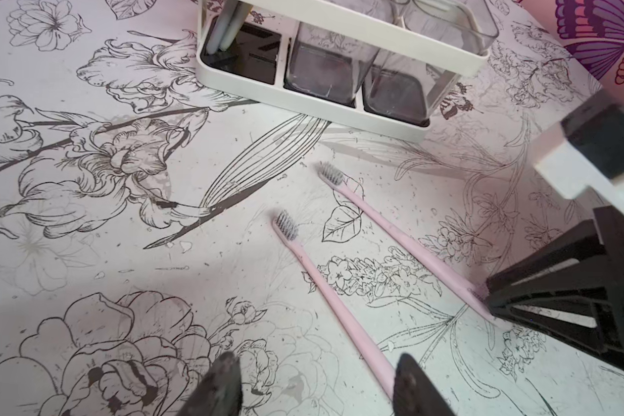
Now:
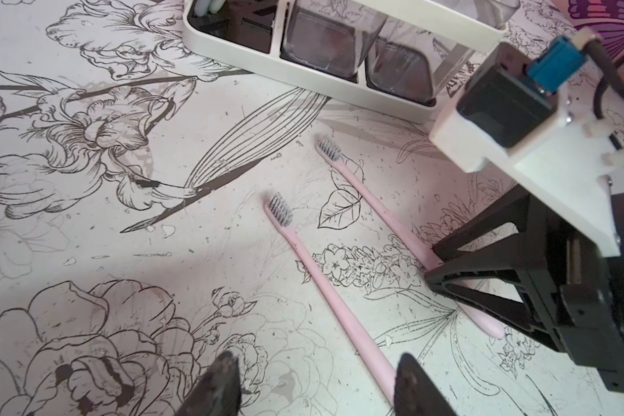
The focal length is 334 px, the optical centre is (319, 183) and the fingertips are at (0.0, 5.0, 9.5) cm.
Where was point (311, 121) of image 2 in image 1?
[313, 144]
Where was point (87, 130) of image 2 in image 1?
[113, 159]
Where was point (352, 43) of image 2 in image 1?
[349, 72]
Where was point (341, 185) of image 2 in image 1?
[343, 202]
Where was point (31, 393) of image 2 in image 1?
[67, 393]
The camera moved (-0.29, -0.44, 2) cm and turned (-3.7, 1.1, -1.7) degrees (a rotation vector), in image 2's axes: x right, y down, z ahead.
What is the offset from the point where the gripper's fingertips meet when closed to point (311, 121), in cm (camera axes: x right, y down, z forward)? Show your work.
Match in image 1: (313, 144)
Lens distortion: small
Without the rotation = (313, 144) rotated by (3.7, -1.1, 1.7) degrees = (308, 122)
Shift in x = 308 - 311 = -3 px, too small to triangulate
Depth ~ 26.7 cm
Right of the camera ~ -0.6 cm
Down from the camera ~ -4.6 cm
Offset = (right, down, depth) - fingertips = (-0.6, -4.6, 26.7) - (0.0, 5.0, 9.5) = (-0.6, -9.6, 17.2) cm
Between the fingers? no
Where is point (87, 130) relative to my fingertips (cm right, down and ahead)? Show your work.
Match in image 1: (113, 159)
Lens distortion: small
Without the rotation = (113, 159) rotated by (3.7, -1.1, 1.7) degrees = (104, 130)
Shift in x = 104 - 87 = 17 px
Pixels from centre = 104 - 319 = -215 px
Depth = (focal length * move right - pixels from centre * move ahead) / shift = (334 * (-0.29) - (-215) * 2) / 17 = (-96.86 - (-430)) / 17 = 333.14 / 17 = 19.6 cm
Right of the camera ~ -13.6 cm
Down from the camera ~ -2.9 cm
Offset = (right, down, depth) - fingertips = (-13.6, -2.9, 19.6) - (0.0, 5.0, 9.5) = (-13.6, -7.9, 10.1) cm
Between the fingers? no
